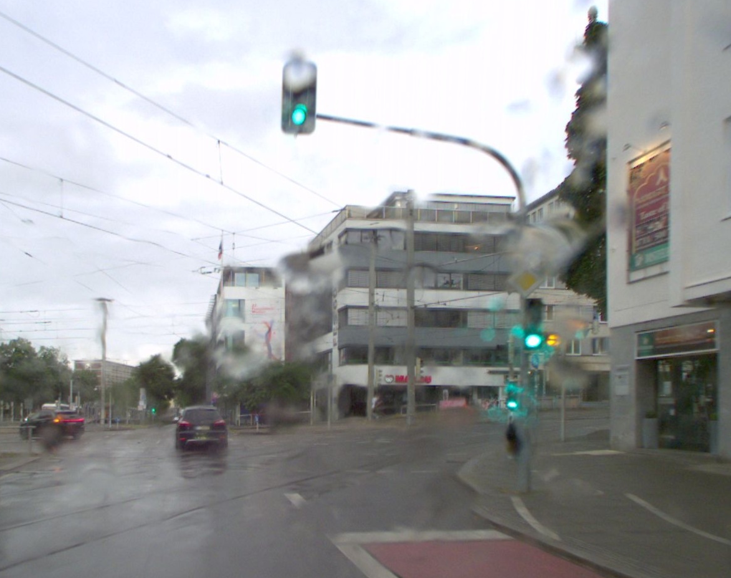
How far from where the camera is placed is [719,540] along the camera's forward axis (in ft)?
23.5

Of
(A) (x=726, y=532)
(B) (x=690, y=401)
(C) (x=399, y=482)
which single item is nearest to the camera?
(A) (x=726, y=532)

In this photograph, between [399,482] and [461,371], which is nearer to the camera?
[399,482]

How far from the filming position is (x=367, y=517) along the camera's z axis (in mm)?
8056

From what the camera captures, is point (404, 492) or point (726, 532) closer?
point (726, 532)

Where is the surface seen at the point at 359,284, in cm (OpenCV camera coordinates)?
(-96, -32, 5106)

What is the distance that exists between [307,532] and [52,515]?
3638 mm

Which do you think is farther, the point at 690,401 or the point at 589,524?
the point at 690,401

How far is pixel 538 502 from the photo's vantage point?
9174mm

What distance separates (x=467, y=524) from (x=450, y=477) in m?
5.23

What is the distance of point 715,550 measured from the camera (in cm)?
666

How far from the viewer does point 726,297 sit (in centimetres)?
1393

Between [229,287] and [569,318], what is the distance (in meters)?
30.2

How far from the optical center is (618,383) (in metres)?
17.5

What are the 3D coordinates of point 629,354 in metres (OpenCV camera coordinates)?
(6.28, 1.76, 17.28)

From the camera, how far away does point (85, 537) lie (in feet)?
20.1

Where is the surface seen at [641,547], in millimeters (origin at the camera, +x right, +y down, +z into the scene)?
(2668, 2583, 6590)

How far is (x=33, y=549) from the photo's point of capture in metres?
5.55

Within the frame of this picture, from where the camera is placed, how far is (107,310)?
51.0 metres

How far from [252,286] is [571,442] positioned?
45492mm

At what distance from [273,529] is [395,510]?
2.25 m

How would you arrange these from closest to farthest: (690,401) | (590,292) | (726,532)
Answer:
1. (726,532)
2. (690,401)
3. (590,292)

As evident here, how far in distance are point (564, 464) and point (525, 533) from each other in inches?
301
